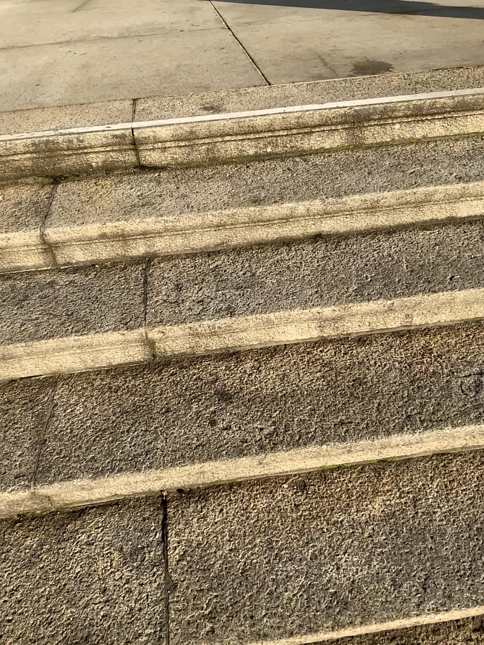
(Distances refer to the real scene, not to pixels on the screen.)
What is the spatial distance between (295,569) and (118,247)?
3.08 feet

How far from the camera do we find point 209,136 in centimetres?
165

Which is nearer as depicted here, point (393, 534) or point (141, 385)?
point (393, 534)

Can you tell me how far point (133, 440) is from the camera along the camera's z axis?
1.18 meters

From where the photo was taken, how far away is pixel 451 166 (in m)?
1.62

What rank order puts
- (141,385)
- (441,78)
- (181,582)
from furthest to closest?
(441,78), (141,385), (181,582)

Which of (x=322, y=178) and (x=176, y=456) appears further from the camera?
(x=322, y=178)

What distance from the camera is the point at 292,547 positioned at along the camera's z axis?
3.62 ft

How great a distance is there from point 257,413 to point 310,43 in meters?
1.96

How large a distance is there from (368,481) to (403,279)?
52 centimetres

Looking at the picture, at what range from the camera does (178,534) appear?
3.74ft

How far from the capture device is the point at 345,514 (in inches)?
45.7

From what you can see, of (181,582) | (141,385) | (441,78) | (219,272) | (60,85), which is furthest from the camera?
(60,85)

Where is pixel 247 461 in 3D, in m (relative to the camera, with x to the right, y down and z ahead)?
(0.01, 0.31, 1.14)

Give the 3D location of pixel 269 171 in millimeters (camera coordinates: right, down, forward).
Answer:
(89, -446, 1650)

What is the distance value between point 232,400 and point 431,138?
1.12m

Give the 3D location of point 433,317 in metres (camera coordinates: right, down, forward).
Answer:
(0.51, 0.01, 1.41)

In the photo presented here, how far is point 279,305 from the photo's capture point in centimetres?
132

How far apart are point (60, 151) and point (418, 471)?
1.34 m

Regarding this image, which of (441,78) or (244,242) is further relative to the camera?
(441,78)

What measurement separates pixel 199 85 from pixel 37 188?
0.76 m

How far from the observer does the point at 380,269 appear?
56.5 inches

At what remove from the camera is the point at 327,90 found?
5.99 ft
